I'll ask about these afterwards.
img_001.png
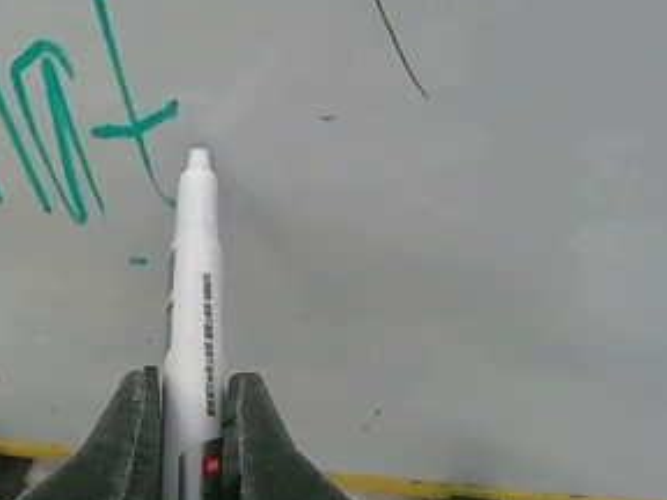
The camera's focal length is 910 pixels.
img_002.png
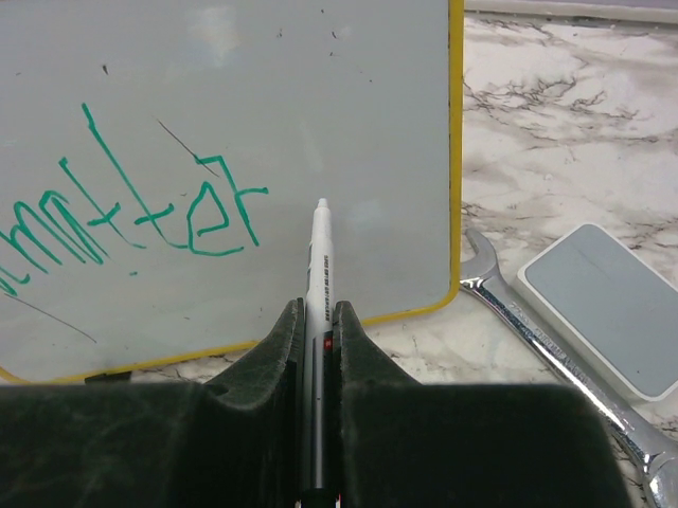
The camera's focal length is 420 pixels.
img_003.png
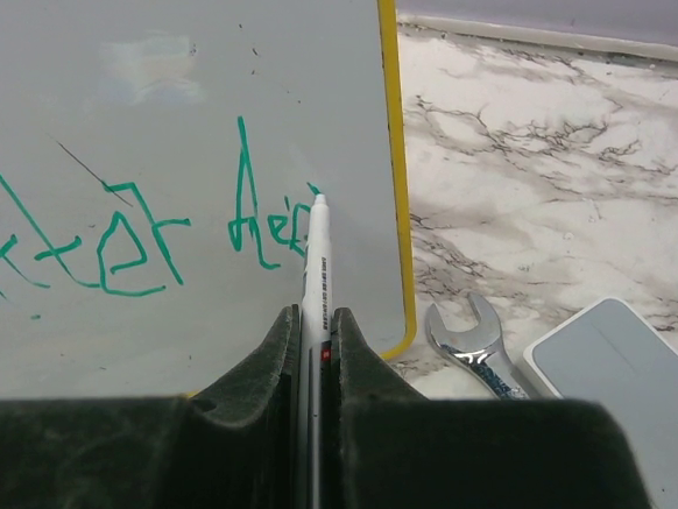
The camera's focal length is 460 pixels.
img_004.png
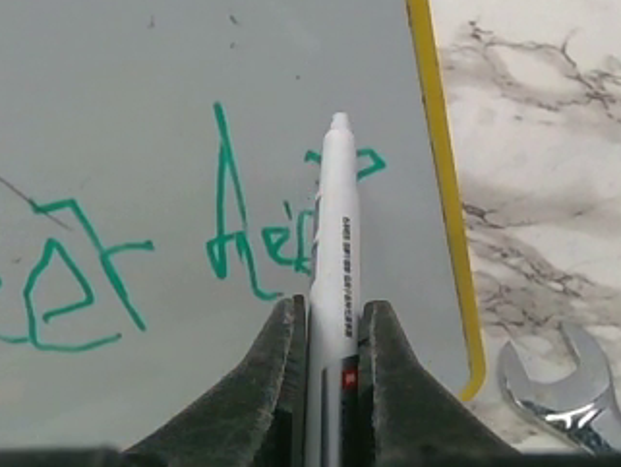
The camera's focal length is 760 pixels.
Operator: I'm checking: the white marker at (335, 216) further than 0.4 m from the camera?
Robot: No
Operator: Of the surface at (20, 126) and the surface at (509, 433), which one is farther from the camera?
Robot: surface at (509, 433)
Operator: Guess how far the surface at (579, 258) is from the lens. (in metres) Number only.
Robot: 0.329
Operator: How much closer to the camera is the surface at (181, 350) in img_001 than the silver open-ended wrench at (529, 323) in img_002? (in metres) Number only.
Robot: 0.128
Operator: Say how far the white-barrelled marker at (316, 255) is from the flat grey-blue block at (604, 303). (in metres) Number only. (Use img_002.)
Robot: 0.196
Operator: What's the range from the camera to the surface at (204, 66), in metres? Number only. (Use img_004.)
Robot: 0.196
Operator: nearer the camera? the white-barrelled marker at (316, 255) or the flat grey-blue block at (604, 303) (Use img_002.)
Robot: white-barrelled marker
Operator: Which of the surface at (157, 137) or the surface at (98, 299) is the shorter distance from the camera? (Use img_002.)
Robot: surface at (157, 137)
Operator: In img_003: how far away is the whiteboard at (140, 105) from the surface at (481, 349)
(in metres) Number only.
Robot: 0.215
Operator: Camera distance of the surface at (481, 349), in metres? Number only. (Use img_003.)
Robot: 0.266
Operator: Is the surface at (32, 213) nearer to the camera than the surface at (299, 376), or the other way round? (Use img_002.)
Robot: surface at (299, 376)
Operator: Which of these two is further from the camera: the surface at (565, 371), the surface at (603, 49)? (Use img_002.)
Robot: surface at (603, 49)
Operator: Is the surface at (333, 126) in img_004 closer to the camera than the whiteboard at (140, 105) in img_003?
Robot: No
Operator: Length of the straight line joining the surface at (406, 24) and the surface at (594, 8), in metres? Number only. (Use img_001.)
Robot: 0.033
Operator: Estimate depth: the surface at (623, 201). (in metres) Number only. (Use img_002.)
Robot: 0.303
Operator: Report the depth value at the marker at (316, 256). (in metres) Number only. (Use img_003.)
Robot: 0.158
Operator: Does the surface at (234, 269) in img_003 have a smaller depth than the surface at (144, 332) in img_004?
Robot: Yes
